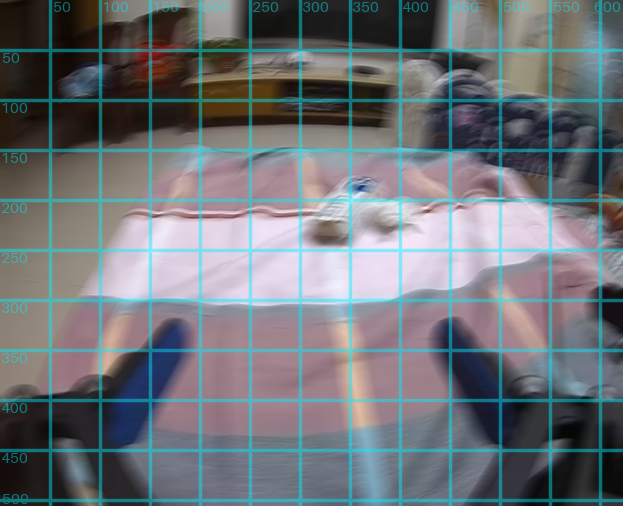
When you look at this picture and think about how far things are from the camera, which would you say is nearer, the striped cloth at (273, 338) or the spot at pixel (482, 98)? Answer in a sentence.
Comparing the striped cloth at (273, 338) and the spot at pixel (482, 98), the smaller distance from the camera belongs to the striped cloth at (273, 338).
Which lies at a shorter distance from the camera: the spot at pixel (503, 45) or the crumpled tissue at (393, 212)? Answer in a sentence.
Of the spot at pixel (503, 45) and the crumpled tissue at (393, 212), nearest the camera position is the crumpled tissue at (393, 212).
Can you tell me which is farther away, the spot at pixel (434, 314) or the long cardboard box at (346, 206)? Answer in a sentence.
For the spot at pixel (434, 314) versus the long cardboard box at (346, 206), the deeper object is the long cardboard box at (346, 206).
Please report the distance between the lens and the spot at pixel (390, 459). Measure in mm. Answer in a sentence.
The camera is separated from the spot at pixel (390, 459) by 171 millimetres.
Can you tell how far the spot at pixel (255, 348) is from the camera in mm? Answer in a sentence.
From the viewpoint of this photo, the spot at pixel (255, 348) is 238 millimetres away.
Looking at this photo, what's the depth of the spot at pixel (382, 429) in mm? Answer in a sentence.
From where the picture was taken, the spot at pixel (382, 429) is about 190 millimetres away.
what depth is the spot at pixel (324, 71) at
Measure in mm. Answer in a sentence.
The spot at pixel (324, 71) has a depth from the camera of 2023 millimetres.
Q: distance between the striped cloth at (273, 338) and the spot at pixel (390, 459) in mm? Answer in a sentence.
Measured in 3D, the distance from the striped cloth at (273, 338) to the spot at pixel (390, 459) is 136 millimetres.
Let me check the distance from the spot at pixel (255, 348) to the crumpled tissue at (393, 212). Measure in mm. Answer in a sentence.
Measured point to point, the spot at pixel (255, 348) and the crumpled tissue at (393, 212) are 231 millimetres apart.
